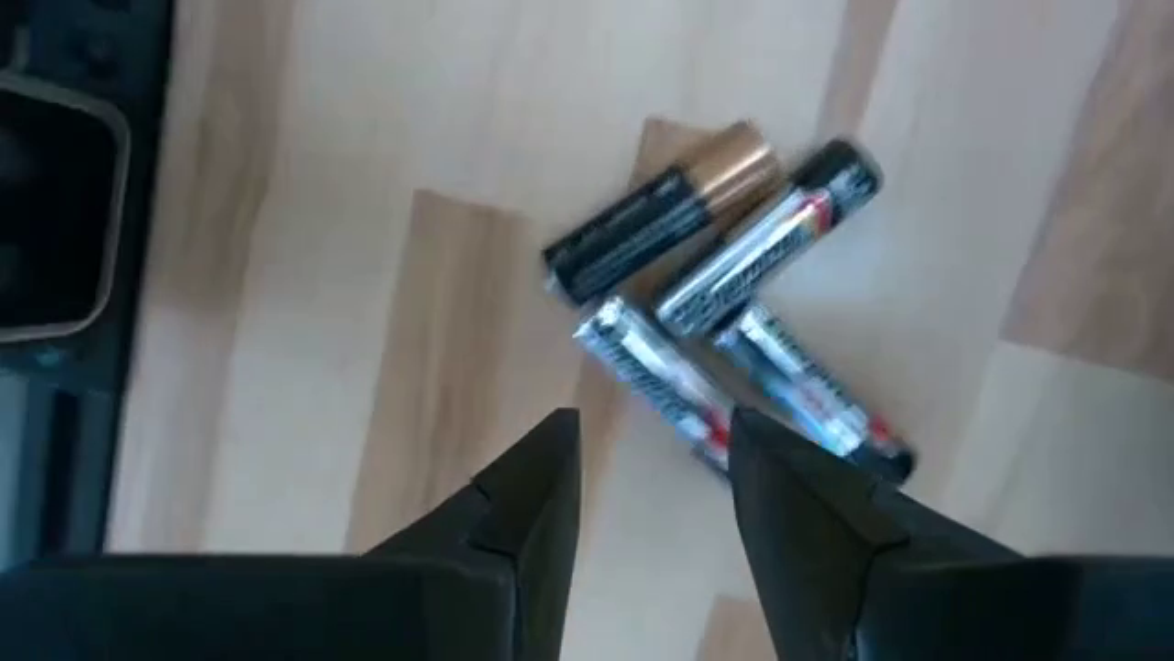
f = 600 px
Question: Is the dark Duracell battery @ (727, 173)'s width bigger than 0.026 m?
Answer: no

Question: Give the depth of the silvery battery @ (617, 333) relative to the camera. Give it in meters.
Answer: about 0.115 m

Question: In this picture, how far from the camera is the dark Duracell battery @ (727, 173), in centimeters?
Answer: about 11.7 cm

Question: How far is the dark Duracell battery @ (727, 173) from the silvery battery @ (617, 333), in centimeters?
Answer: about 3.8 cm

